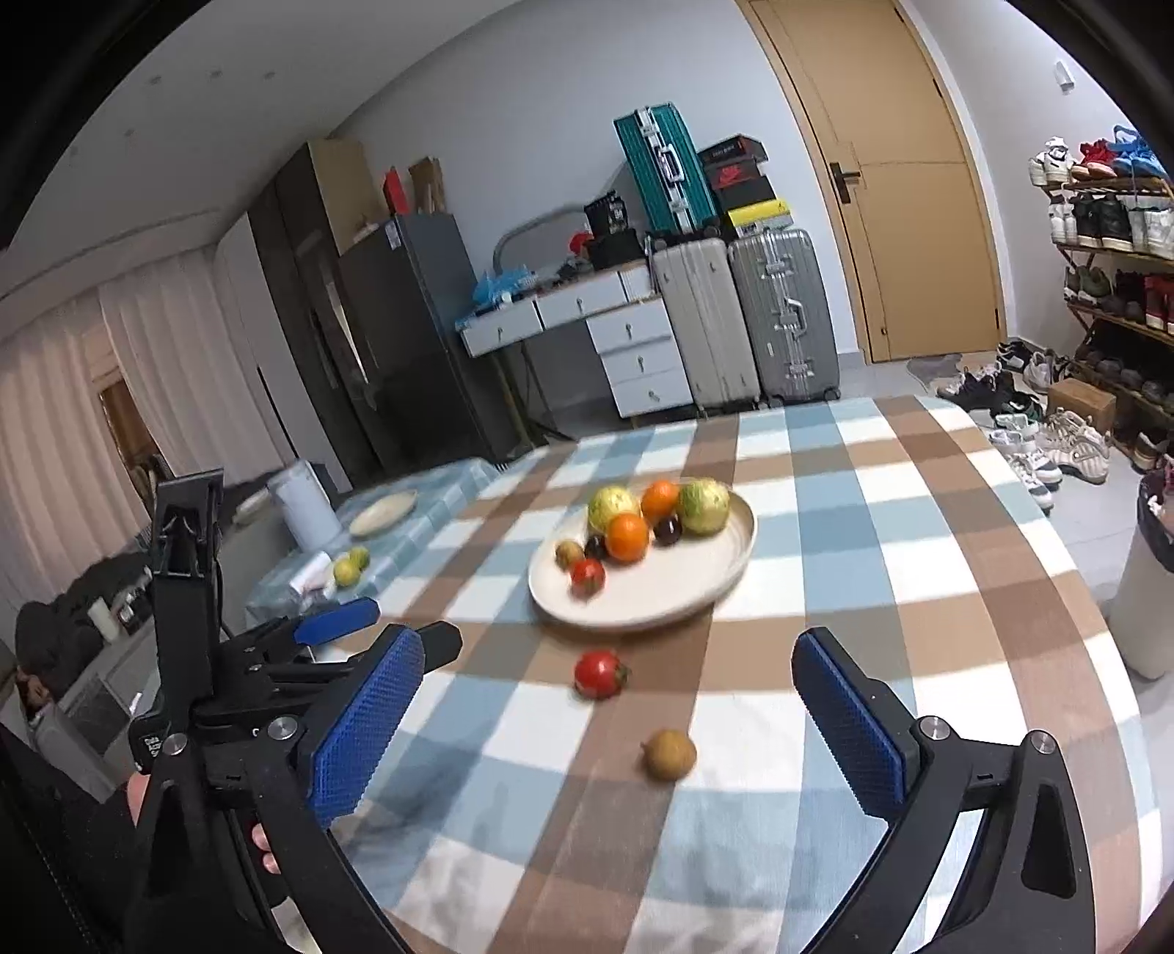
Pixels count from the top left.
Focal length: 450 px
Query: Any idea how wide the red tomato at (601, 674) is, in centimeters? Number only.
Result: 3.4
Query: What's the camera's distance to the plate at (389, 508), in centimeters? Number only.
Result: 103.1
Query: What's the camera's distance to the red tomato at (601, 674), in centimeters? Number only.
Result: 26.3
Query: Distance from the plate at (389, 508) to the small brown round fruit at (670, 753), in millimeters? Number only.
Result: 1019
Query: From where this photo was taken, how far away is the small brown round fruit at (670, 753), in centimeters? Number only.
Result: 19.7
